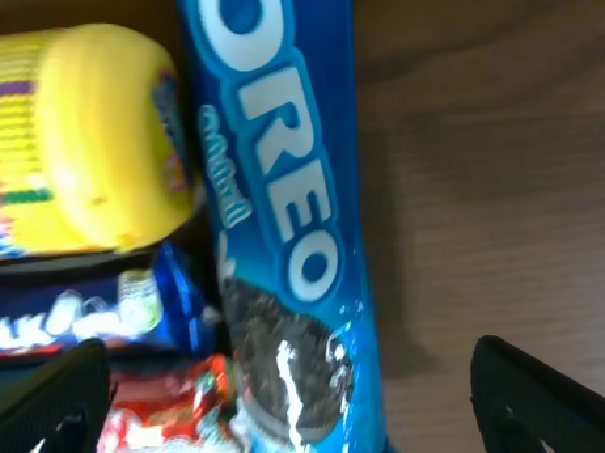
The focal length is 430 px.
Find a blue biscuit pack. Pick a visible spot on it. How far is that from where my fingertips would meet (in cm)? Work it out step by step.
Where the fingertips would meet: pixel (283, 371), depth ≈ 9.5 cm
Blue biscuit pack: pixel (282, 178), depth ≈ 10.2 cm
Forward = object depth - fingertip depth = 10.2 - 9.5 = 0.7 cm
Right of the fingertips ≈ 0.0 cm
Down from the fingertips ≈ -4.4 cm
Distance = √(forward² + right² + down²) = √(0.7² + 0.0² + (-4.4)²) = 4.5 cm
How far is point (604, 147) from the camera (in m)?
0.132
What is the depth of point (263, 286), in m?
0.107
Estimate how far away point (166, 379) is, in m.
0.136
